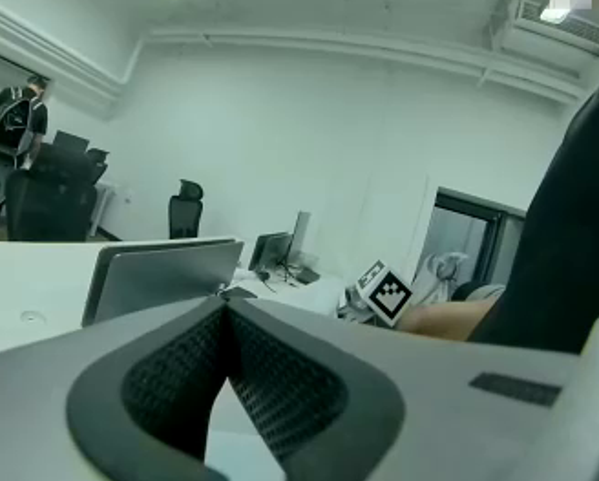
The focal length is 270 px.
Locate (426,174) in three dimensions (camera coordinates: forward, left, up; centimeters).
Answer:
(250.5, -118.0, 55.1)

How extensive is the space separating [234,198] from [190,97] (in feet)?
4.61

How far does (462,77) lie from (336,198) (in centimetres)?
176.0

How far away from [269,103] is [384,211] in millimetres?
1596

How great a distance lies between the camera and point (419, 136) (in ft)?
8.17

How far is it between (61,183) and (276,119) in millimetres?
2193

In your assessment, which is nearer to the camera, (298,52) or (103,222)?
(298,52)

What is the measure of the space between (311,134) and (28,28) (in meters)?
2.99

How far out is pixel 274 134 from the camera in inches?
106.39

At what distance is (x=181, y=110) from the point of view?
2859 mm

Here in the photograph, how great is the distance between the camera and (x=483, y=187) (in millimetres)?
2431

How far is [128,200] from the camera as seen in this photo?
304.8cm

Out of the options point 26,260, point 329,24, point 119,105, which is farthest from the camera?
point 119,105

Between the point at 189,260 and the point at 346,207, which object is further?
the point at 346,207

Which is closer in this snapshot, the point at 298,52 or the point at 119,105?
the point at 298,52

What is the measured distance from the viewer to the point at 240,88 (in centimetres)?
272.5

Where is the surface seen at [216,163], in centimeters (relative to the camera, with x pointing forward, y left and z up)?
(282.4, 88.8, 81.9)

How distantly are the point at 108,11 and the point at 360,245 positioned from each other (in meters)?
3.99

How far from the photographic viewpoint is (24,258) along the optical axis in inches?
27.48

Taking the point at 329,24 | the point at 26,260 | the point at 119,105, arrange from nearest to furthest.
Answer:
the point at 26,260
the point at 329,24
the point at 119,105

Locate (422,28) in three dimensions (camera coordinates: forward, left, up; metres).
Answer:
(2.353, -1.433, 2.074)

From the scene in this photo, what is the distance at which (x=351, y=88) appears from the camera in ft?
8.37

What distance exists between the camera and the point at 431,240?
2790 millimetres
